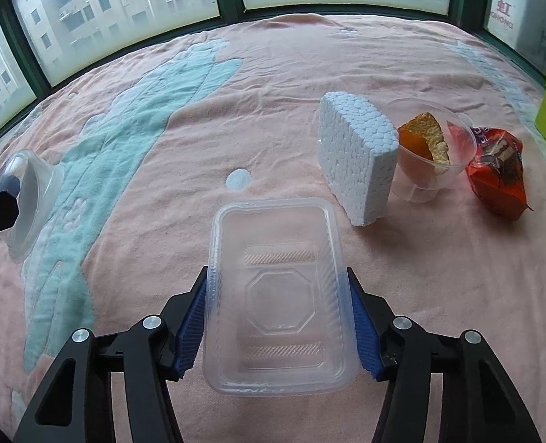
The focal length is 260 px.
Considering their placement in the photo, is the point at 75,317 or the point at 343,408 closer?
the point at 343,408

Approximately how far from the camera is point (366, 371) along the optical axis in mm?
106

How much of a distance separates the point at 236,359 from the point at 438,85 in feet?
1.086

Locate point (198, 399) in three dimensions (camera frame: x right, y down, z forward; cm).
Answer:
(-4.0, 9.5, 10.8)

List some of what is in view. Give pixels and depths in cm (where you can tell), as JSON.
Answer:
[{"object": "clear rectangular plastic tray", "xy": [279, 292]}, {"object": "orange snack wrapper", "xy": [498, 172]}, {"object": "white foam block", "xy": [354, 159], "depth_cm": 11.7}]

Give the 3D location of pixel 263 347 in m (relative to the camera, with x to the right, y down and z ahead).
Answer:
(-0.004, 0.059, 0.111)

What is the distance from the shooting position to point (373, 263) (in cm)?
13.7

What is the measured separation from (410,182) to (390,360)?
0.123 meters

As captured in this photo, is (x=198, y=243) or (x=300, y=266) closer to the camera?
(x=300, y=266)

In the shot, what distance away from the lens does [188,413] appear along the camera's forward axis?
10.3 cm

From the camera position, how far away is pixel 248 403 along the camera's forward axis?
4.15 inches

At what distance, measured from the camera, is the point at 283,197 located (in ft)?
0.552

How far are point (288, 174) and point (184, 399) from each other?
0.160 m

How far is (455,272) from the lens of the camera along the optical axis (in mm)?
123

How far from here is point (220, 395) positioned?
10.9 cm

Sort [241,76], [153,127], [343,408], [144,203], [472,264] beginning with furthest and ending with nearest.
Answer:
1. [241,76]
2. [153,127]
3. [144,203]
4. [472,264]
5. [343,408]

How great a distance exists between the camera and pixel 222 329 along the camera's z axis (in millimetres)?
109

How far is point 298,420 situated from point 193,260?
0.111m
